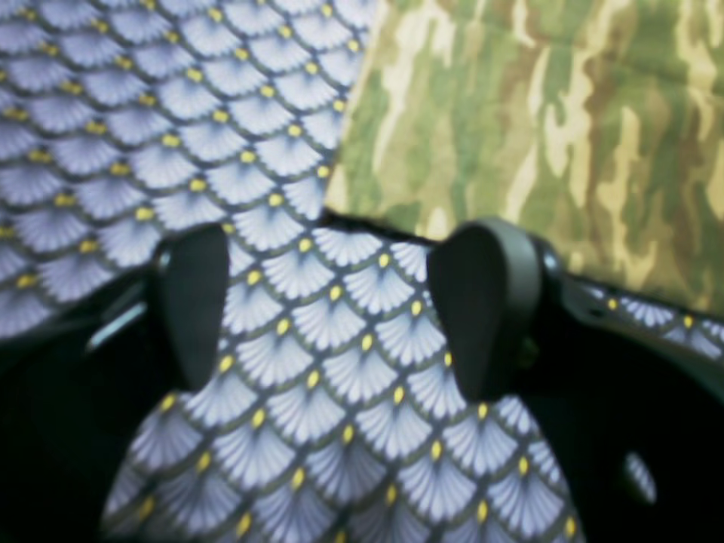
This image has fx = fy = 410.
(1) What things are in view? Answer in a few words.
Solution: Camouflage cloth, scallop-patterned surface, two dark gripper fingers
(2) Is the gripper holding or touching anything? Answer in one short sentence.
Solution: The gripper's fingers are open and it doesn't appear to be holding anything.
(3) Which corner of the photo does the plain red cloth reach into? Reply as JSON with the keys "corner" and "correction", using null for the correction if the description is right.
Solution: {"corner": "top right", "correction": "The cloth there is not plain red; it has a camouflage pattern in green, brown and tan."}
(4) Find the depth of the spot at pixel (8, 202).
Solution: 18.3 centimetres
